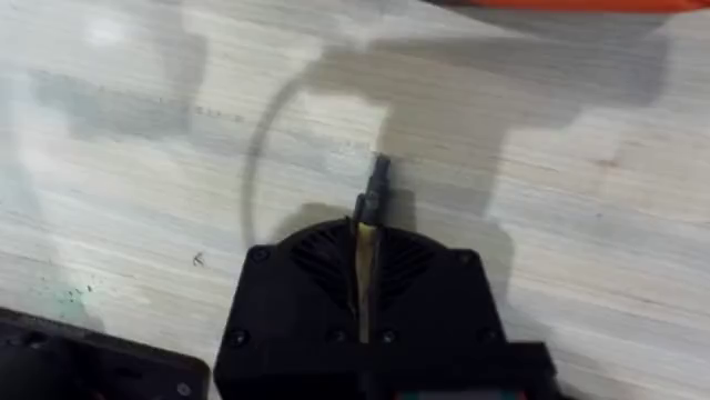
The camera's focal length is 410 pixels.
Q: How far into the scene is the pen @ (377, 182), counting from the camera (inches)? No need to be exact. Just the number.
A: 8
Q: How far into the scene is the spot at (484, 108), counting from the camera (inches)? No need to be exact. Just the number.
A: 8
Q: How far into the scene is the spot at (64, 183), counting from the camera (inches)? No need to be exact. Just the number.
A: 9
